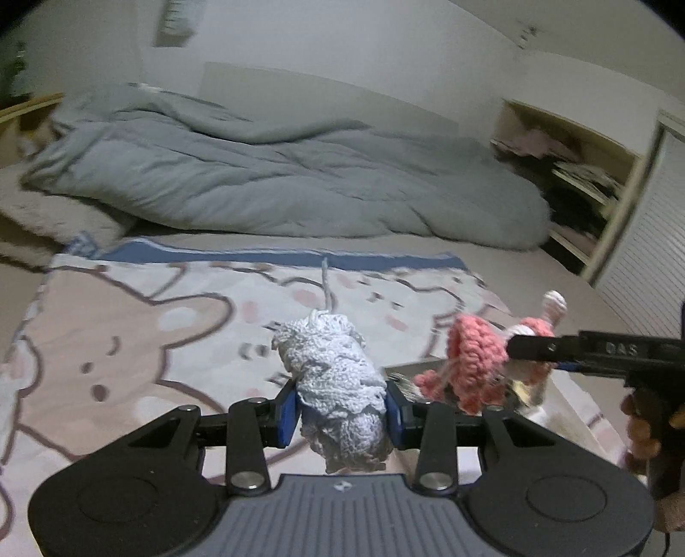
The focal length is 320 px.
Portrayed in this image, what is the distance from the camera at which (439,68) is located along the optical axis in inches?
41.49

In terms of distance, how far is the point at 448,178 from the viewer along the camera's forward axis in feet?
3.583

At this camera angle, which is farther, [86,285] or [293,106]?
[293,106]

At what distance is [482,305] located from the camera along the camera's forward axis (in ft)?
2.227

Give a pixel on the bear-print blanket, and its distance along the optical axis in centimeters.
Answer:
(128, 325), 39.8 centimeters

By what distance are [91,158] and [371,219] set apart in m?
0.709

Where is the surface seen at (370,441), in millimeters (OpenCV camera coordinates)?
(11, 50, 118)

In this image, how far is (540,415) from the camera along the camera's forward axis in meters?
0.455

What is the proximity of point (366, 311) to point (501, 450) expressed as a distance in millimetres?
503

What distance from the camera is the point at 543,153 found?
1.150 metres

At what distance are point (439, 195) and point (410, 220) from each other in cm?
17.5

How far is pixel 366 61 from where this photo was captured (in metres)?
0.967

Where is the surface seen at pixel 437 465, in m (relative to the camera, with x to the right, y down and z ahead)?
(0.022, 0.035, 0.066)

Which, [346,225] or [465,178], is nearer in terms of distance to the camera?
[346,225]

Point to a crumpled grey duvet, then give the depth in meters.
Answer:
(274,184), 0.732 meters

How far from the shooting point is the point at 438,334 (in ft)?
1.884

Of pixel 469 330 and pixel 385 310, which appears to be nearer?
pixel 469 330

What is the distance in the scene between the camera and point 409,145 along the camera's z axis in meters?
1.058

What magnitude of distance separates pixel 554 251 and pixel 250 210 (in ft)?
4.122
